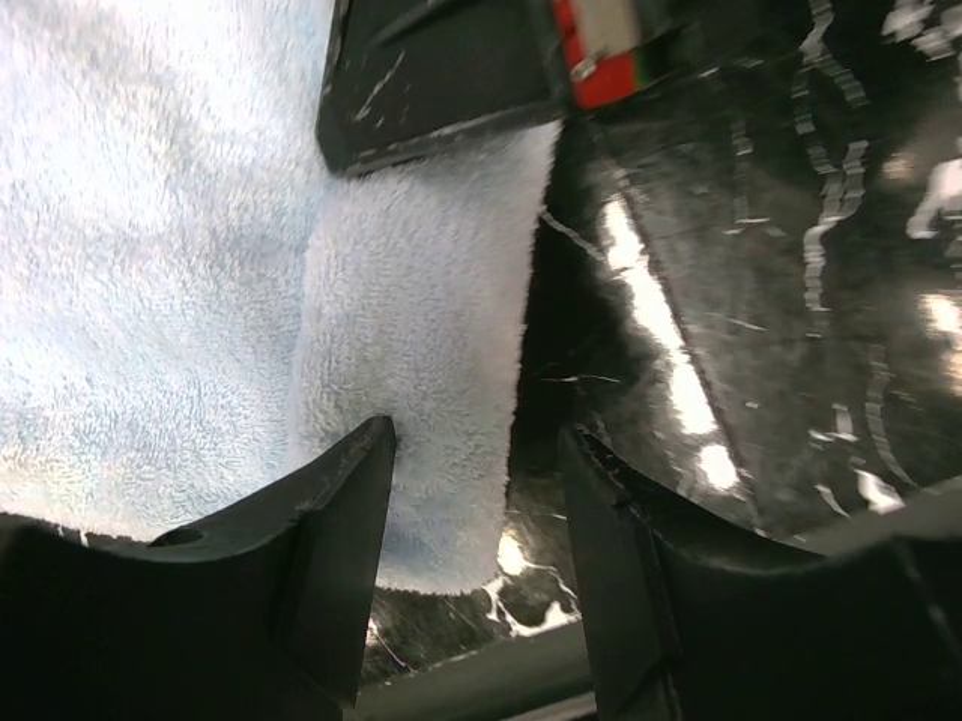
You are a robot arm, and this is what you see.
The axial distance from the jaws to the towel @ column 215, row 301 is 2.9 centimetres.
I need to move sideways to line up with the towel @ column 215, row 301, and the move is 6.8 centimetres left.
